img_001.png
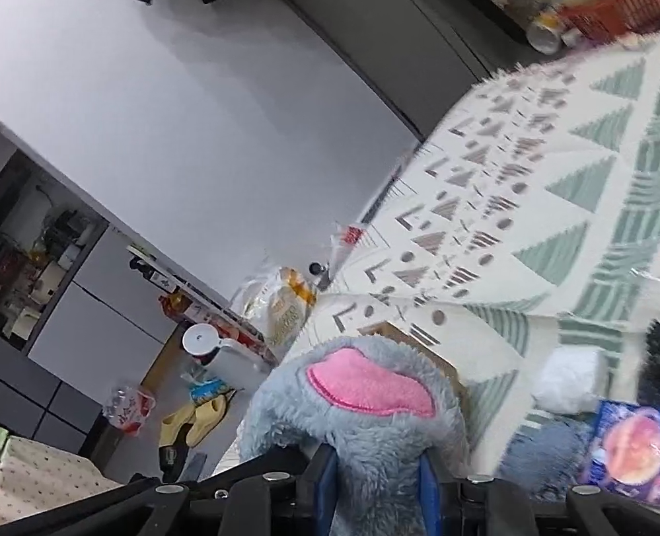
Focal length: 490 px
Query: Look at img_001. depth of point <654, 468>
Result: 196 mm
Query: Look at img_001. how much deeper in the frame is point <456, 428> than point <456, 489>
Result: 46 mm
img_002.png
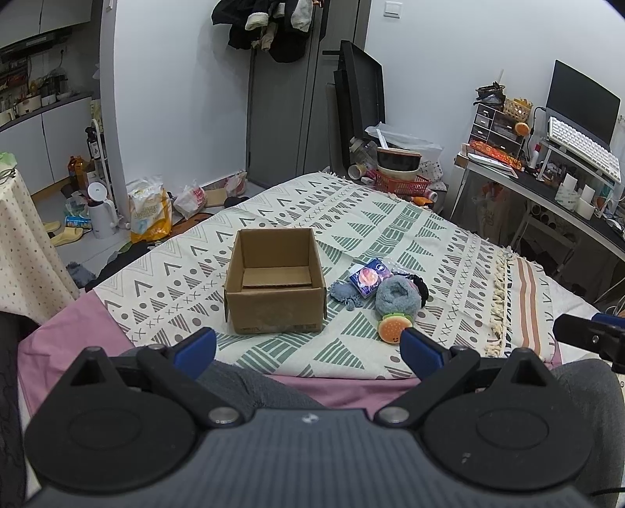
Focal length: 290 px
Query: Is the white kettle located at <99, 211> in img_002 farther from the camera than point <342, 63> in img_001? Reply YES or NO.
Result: NO
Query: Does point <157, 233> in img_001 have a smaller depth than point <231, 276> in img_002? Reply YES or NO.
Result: NO
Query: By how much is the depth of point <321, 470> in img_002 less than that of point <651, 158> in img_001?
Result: 321 mm
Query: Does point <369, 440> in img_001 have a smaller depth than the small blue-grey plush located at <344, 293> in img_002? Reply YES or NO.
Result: YES
